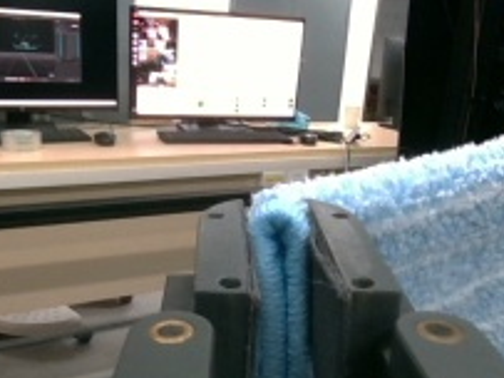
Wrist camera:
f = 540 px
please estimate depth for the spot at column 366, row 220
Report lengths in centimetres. Around 11.1 centimetres.
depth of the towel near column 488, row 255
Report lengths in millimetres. Close to 136 millimetres.
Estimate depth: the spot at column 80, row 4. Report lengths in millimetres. Approximately 1657 millimetres.
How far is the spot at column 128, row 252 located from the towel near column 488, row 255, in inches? I'd say 57.2 inches.
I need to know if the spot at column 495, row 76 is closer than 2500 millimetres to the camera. yes
